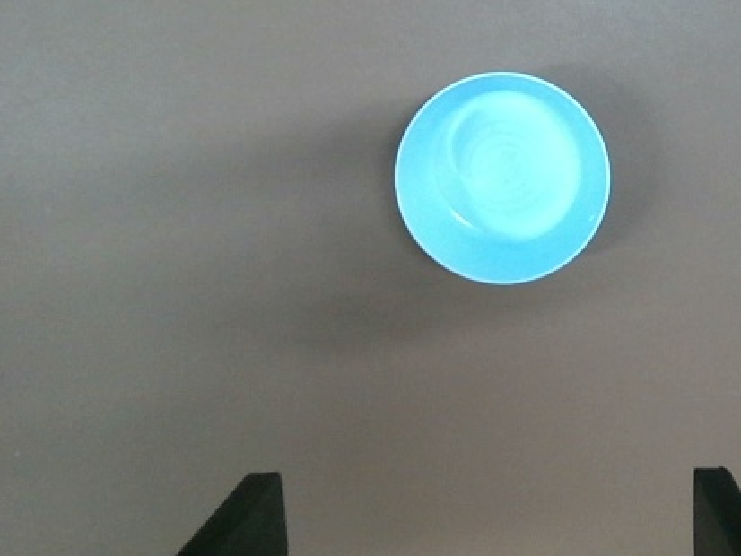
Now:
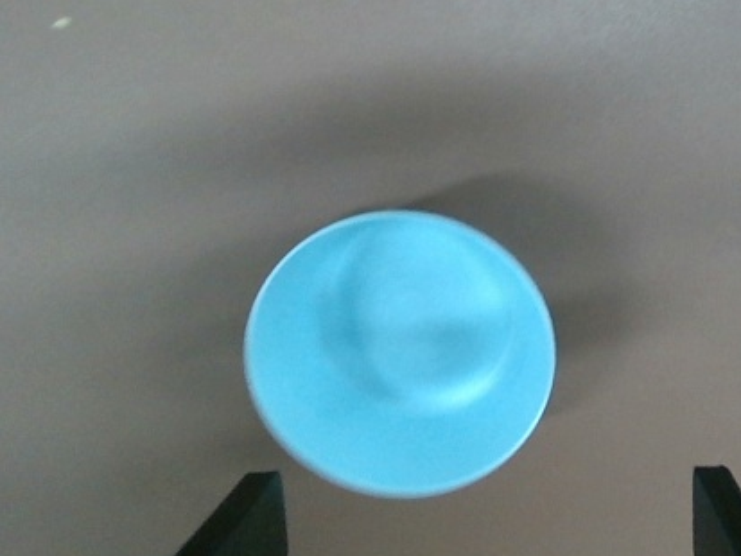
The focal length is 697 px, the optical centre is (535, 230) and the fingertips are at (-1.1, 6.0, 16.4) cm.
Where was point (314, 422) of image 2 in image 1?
[430, 231]
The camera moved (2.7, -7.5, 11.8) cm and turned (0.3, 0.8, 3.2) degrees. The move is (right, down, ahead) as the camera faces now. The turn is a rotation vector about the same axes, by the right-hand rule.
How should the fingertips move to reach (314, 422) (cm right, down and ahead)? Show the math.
In image 1: (430, 231)
Lens distortion: small
With the camera's turn undone = (430, 231) rotated by (-0.3, -0.8, -3.2) degrees = (420, 241)
Parallax in y = 241 - 422 = -181 px
Pixels from centre = 241 - 230 = 11 px
Depth = (focal length · move down - pixels from centre · move ahead) / parallax = (697 · (-7.5) - 11 · 11.8) / (-181) = (-5227.5 - 129.8) / (-181) = -5357.3 / (-181) = 29.6 cm
Right of the camera = (x - centre x) · depth / focal length = (314 - 535) · 29.6 / 697 = -9.4 cm
Down from the camera = (y - centre y) · depth / focal length = (422 - 230) · 29.6 / 697 = 8.2 cm
From the fingertips = (right, down, depth) - fingertips = (-9.4, 8.2, 29.6) - (-1.1, 6.0, 16.4) = (-8.3, 2.2, 13.2) cm
Between the fingers? no
